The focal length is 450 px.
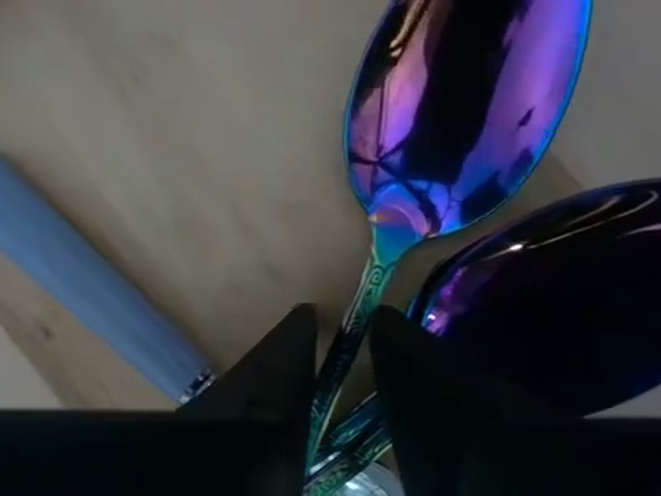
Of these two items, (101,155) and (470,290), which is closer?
(470,290)

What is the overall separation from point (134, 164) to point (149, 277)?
0.029 metres

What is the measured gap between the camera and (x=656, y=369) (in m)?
0.086

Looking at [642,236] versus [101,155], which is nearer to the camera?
[642,236]

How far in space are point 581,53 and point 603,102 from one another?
0.022 m

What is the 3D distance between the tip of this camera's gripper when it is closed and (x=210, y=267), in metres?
0.038

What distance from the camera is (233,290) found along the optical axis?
0.110 meters

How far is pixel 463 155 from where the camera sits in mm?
89

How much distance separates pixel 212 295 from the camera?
11.1cm

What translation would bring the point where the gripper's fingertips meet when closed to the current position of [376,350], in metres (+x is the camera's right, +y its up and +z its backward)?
(0.005, -0.003, 0.011)

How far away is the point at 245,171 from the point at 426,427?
70mm

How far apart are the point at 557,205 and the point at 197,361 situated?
0.088 metres

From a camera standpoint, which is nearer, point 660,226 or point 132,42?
point 660,226

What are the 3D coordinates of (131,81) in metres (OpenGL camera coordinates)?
(-0.049, 0.041, -0.108)

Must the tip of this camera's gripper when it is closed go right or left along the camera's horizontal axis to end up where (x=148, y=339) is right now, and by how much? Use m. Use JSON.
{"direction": "left", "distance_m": 0.051}

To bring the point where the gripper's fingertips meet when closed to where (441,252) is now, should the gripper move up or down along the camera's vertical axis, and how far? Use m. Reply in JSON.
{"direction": "up", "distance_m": 0.019}

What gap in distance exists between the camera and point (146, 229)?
0.110 meters

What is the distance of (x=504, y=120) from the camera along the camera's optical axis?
8.7 cm

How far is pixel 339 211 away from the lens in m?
0.107

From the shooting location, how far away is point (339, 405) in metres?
0.106

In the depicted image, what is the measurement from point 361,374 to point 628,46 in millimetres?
95

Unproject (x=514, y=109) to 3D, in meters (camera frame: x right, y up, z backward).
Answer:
(0.035, 0.026, -0.086)

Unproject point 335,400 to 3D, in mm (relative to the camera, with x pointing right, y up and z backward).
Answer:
(1, -36, -104)

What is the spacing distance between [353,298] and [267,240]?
0.025 meters

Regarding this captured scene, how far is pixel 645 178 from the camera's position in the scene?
4.03 inches
